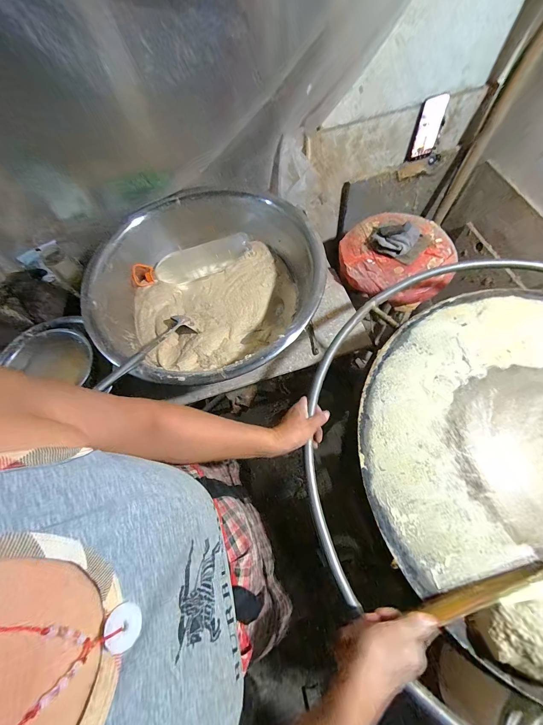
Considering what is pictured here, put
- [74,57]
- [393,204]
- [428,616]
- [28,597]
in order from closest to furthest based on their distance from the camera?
1. [28,597]
2. [428,616]
3. [74,57]
4. [393,204]

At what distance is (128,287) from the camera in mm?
925

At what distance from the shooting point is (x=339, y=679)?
0.309 m

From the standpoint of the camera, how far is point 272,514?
3.973ft

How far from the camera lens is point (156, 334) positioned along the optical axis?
0.809 m

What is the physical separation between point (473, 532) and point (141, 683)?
46.5 centimetres

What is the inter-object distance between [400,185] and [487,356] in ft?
2.485

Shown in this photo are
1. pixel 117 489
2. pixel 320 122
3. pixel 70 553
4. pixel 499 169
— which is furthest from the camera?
pixel 499 169

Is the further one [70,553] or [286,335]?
[286,335]

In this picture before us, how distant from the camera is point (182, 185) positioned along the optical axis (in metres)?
0.832

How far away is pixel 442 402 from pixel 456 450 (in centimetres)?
8.1

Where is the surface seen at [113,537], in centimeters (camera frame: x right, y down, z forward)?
(-11.2, 12.4, 20.5)

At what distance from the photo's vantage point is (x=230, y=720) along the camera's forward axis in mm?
208

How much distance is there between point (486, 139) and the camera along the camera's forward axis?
899 mm

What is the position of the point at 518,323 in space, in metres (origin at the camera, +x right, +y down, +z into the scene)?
(0.482, -0.075, 0.565)

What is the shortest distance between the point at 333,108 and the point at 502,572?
1.038 meters

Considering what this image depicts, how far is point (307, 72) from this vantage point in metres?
0.669

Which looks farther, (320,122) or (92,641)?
(320,122)

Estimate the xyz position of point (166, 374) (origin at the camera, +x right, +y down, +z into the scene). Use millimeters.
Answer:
(-222, 25, 613)

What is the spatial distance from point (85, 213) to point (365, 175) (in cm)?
88.0

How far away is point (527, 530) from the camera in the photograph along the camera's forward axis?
43.1 centimetres

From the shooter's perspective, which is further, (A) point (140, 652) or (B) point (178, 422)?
(B) point (178, 422)

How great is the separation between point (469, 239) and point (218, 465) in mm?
1173
